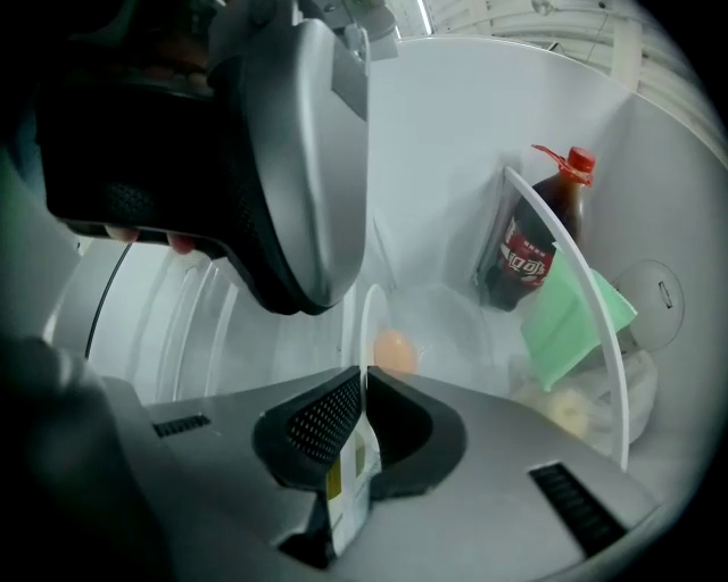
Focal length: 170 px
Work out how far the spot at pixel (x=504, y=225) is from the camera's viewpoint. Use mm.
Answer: about 203 mm
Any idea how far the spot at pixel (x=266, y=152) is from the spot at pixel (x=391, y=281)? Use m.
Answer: about 0.365 m
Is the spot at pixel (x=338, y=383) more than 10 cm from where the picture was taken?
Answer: no
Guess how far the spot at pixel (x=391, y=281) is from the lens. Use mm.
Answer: about 387 mm
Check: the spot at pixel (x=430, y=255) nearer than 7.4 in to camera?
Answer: no
